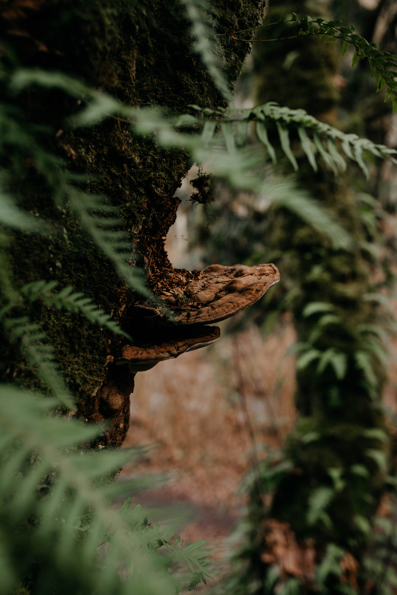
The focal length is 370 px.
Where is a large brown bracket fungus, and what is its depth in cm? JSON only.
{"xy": [177, 326], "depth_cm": 39.3}
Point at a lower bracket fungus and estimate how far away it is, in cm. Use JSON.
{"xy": [166, 346], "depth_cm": 36.9}
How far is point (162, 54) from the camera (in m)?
0.35
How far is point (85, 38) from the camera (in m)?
0.28
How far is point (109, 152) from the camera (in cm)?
33.1
